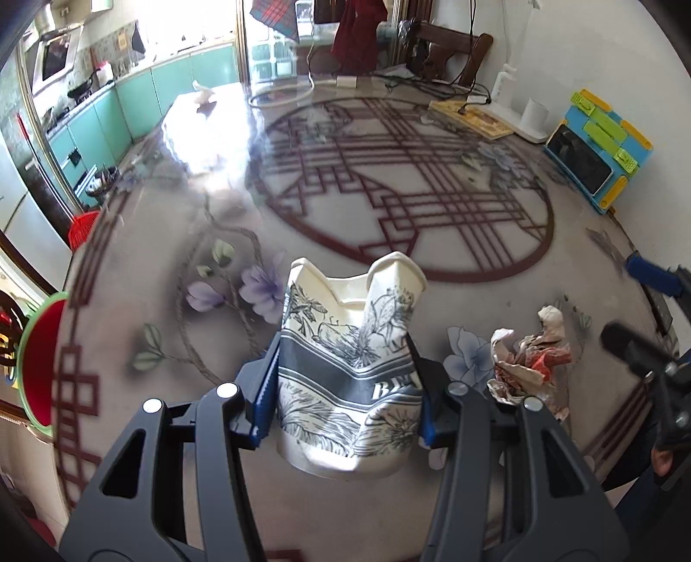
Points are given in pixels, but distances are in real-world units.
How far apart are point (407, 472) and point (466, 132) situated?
48.9 centimetres

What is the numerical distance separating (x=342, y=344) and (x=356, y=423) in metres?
0.029

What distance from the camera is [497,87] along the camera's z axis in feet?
1.482

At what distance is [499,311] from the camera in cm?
19.4

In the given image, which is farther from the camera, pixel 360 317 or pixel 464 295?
pixel 464 295

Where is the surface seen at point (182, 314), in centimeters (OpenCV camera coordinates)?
(-12.6, 3.4, 17.7)

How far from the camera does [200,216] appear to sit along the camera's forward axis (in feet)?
0.776

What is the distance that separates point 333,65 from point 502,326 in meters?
1.118

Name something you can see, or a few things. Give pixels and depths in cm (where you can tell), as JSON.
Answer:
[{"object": "red bin", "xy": [39, 368]}, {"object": "crushed paper cup", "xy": [350, 359], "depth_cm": 8.8}]

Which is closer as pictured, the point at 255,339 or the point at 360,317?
the point at 360,317

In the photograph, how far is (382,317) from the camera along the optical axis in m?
0.087

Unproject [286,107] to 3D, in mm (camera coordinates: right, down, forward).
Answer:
(-101, -287, 396)

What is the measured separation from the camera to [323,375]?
0.084m

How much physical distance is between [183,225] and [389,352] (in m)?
0.240

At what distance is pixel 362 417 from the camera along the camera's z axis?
0.245ft

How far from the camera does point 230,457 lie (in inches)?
1.91

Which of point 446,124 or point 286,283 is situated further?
point 446,124

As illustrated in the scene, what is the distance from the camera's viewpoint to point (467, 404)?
0.067 metres
